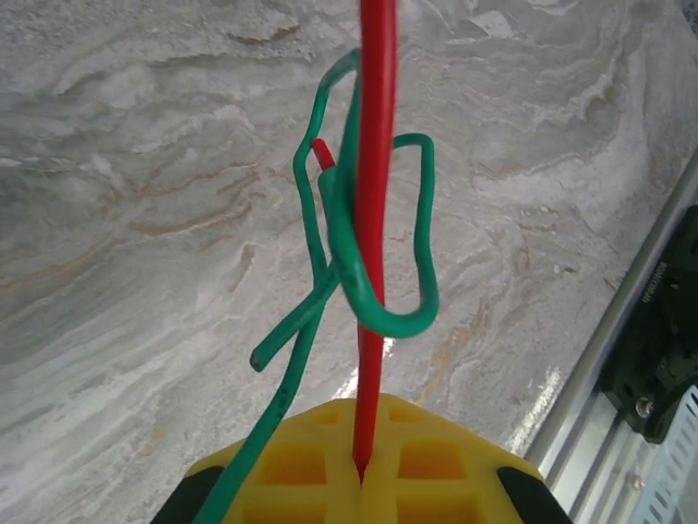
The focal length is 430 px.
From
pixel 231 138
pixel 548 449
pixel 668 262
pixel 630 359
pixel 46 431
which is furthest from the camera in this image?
pixel 668 262

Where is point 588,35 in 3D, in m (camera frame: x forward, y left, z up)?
(0.332, -0.183, 0.178)

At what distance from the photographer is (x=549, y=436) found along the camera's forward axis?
26.5cm

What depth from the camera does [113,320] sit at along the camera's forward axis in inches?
6.77

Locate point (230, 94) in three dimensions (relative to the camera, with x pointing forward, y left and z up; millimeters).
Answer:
(204, 59, 80)

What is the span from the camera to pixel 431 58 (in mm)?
260

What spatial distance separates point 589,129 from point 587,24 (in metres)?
0.089

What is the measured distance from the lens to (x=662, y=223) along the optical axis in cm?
34.7

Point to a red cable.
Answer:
(376, 164)

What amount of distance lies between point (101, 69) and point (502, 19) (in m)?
0.251

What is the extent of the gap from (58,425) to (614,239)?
1.155ft

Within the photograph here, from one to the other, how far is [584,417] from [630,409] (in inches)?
1.48

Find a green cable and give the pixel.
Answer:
(424,283)

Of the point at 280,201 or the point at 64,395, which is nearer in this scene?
the point at 64,395

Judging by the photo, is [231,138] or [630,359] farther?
[630,359]

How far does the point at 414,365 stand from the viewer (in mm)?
230

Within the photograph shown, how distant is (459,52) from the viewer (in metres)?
0.270

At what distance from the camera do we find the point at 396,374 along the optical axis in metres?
0.224

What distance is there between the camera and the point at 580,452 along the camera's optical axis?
0.274 metres
